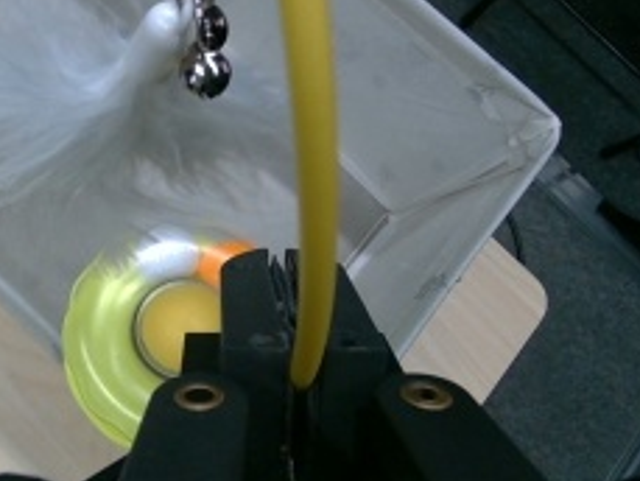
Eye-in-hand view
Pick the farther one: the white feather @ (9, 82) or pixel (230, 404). The white feather @ (9, 82)
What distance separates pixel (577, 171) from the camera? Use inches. 57.1 in
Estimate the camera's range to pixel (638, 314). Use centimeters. 140.7 cm
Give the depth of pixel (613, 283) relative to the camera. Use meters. 1.405 m
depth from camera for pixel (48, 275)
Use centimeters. 43.3 cm
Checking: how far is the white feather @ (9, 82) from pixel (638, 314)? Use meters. 1.351 m
